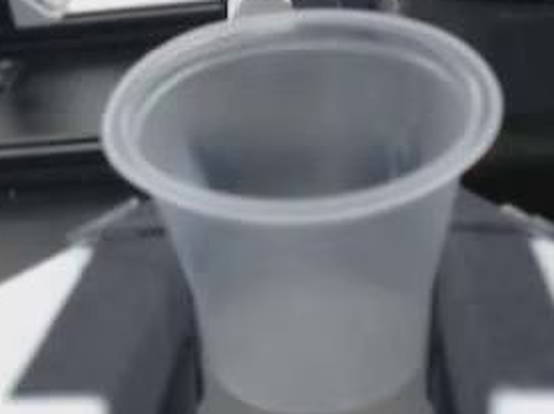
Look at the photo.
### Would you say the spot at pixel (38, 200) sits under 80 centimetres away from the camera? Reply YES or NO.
YES

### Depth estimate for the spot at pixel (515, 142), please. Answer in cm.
about 54.9 centimetres

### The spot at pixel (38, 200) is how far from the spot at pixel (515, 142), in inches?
about 9.1 inches

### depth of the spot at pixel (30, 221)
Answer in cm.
about 60.3 centimetres

